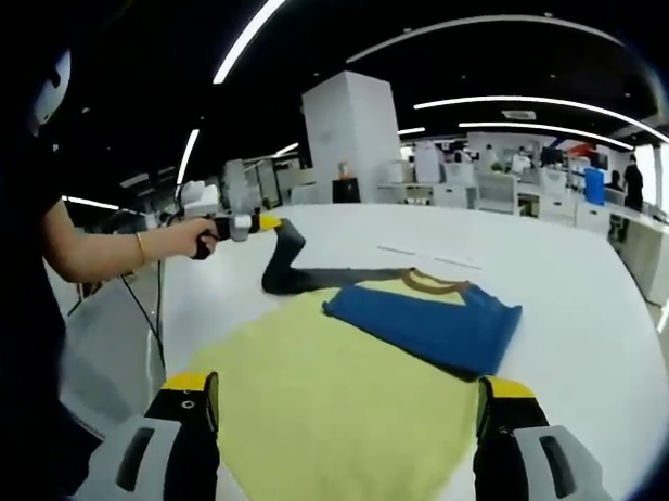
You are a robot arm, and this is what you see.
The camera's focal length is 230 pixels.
proximity winner the surface at column 365, row 373 vs the brown collar ... the surface at column 365, row 373
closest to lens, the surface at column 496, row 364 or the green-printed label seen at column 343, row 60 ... not in this picture
the surface at column 277, row 198 distance from lens ... 5.933 meters
thin pale strip position in the image ... column 400, row 252
distant one of the yellow garment seen at column 342, row 372, the surface at column 176, row 307 ... the surface at column 176, row 307
